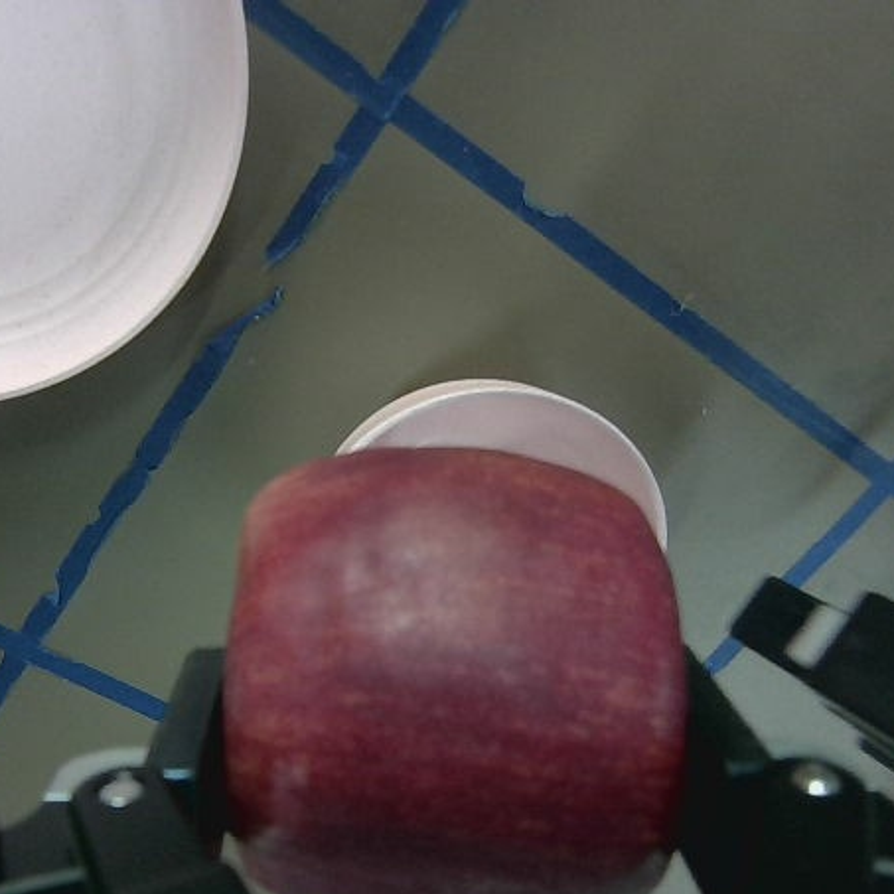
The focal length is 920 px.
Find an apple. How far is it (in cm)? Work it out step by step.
Location: (456, 691)
Edges: (226, 681), (685, 702)
Span in pixels = sqrt((685 - 226)^2 + (702 - 681)^2) = 459 px
Real span: about 6.4 cm
Depth = focal length * real span / span in pixels = 920 * 6.4 / 459 = 12.8 cm
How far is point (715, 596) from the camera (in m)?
0.37
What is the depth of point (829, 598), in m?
0.38
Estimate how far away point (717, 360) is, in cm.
33.3
